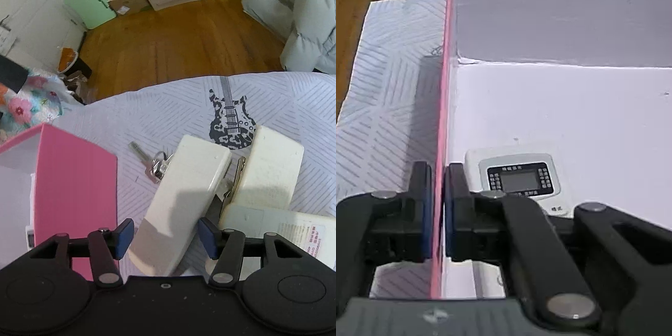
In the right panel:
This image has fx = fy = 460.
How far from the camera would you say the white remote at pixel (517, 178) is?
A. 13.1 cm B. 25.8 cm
B.
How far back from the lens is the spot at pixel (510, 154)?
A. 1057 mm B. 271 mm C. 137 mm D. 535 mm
B.
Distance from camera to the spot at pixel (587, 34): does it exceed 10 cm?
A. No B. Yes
B.
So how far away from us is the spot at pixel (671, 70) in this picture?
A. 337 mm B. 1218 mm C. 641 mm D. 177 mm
A.
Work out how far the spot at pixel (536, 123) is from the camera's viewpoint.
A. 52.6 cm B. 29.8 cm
B.
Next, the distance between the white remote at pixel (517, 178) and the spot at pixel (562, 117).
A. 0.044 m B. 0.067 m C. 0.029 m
B.
